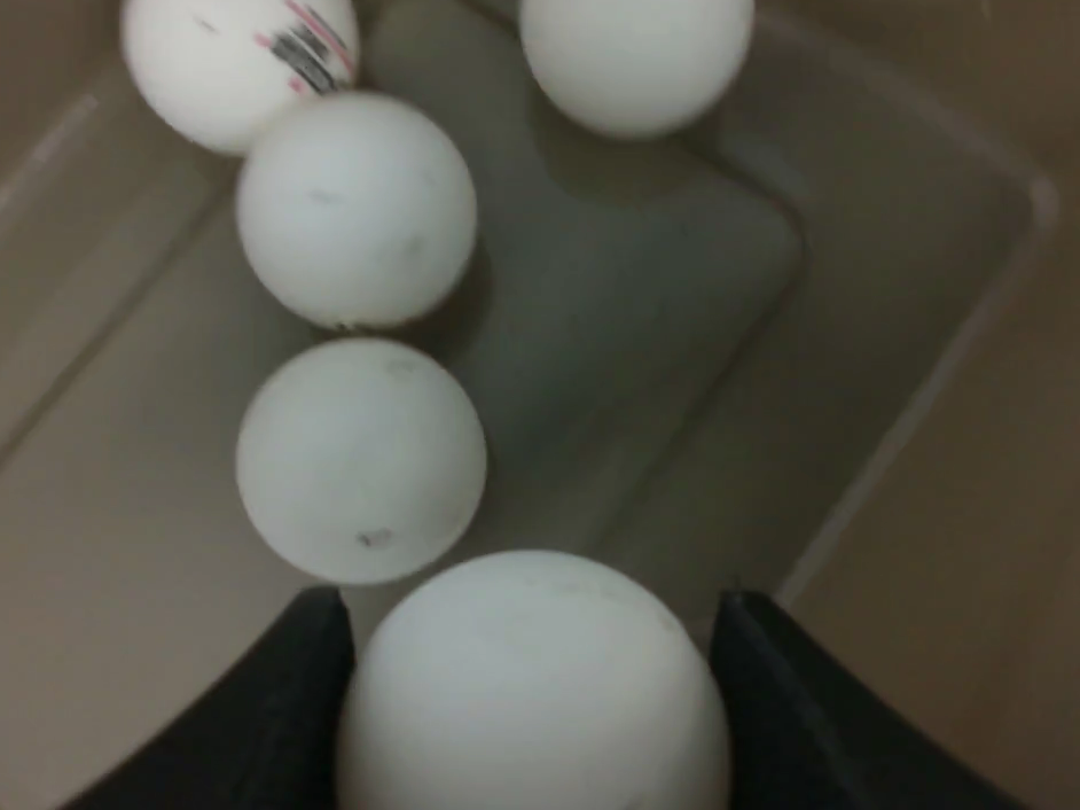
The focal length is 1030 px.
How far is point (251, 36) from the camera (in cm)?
17.1
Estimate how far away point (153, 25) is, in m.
0.168
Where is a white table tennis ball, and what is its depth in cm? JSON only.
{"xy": [529, 683], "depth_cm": 9.4}
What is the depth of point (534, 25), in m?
0.174
